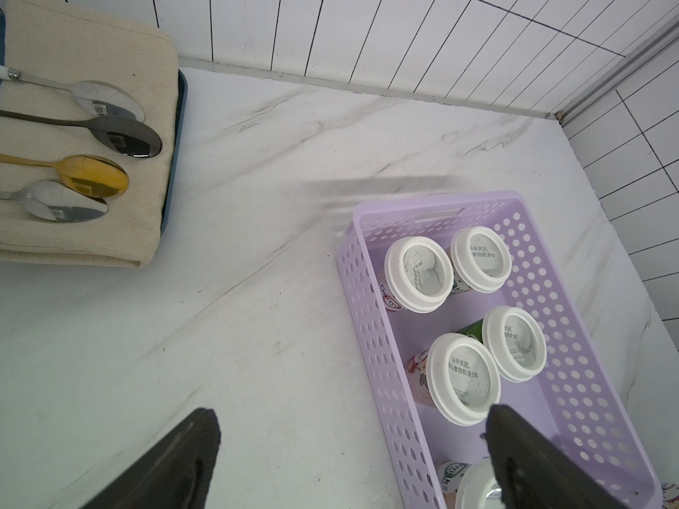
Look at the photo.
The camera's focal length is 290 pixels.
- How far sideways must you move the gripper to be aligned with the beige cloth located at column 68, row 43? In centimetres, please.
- left by 26.2 centimetres
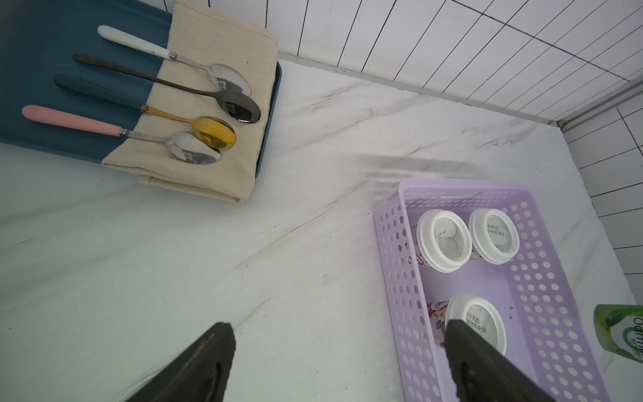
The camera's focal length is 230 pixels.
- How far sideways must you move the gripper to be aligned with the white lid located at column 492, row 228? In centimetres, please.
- right by 22.3 centimetres
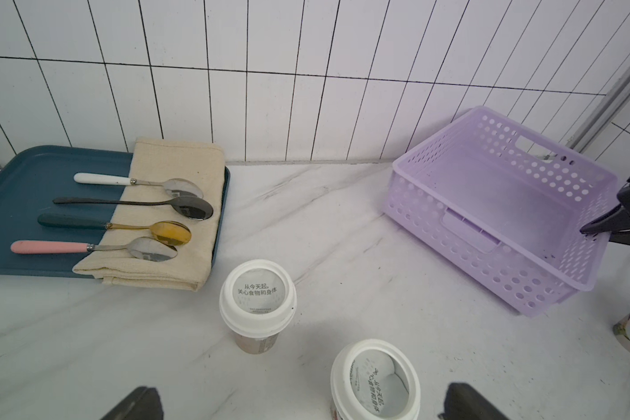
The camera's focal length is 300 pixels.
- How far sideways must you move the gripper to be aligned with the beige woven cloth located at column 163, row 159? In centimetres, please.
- left by 19.5 centimetres
